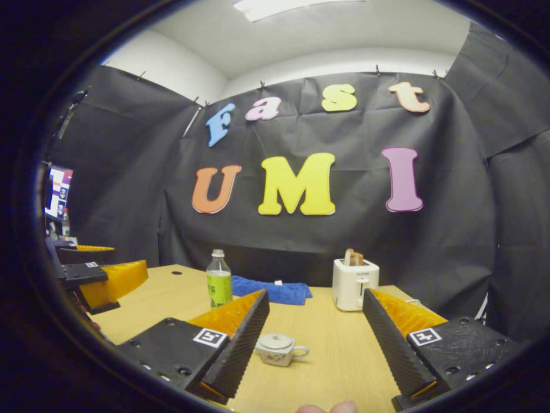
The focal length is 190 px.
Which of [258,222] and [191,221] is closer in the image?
[258,222]

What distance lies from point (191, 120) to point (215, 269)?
1.64 metres

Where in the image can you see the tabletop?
[327,369]

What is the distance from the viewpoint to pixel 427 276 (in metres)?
0.56

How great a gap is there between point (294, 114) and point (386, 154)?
0.60 m

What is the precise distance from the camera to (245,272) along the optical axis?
927 millimetres

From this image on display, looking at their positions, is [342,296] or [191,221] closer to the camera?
[342,296]

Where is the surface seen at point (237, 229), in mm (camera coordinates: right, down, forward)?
(-196, 125, 975)

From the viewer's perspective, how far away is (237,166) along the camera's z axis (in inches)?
42.97

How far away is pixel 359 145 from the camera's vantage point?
31.38 inches

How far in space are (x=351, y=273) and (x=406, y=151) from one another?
631 millimetres

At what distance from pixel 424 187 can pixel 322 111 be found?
70.8 cm

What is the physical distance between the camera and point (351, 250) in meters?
0.61

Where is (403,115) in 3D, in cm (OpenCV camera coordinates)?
(59.9, -54.2, 70.9)

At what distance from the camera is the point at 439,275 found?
526 millimetres

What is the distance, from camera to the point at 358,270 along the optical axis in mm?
482

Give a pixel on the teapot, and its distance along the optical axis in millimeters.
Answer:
[278,350], 224 millimeters

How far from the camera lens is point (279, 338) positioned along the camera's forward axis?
25.3cm
